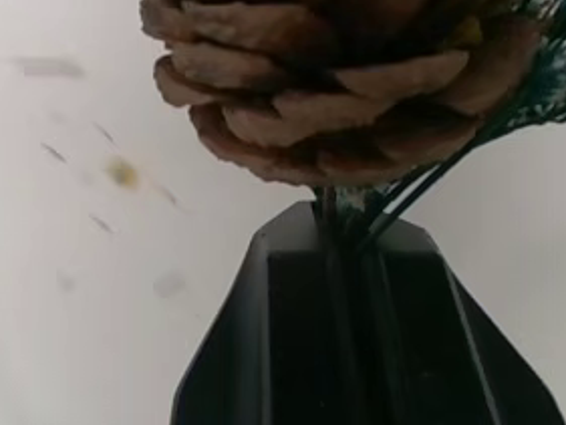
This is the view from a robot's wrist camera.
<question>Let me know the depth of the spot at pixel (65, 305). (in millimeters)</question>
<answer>192 mm</answer>
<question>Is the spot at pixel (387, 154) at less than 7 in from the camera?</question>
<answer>yes</answer>
